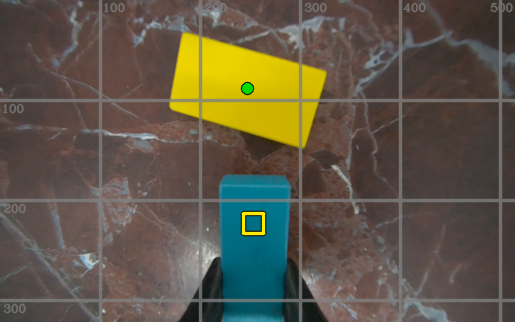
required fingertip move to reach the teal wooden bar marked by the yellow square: 0.0 centimeters left, 3.2 centimeters up, 0.6 centimeters back.
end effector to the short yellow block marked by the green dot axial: 1.5 centimeters.
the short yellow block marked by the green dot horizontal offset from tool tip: 0.3 centimeters left.
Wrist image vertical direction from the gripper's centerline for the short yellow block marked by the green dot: Up.
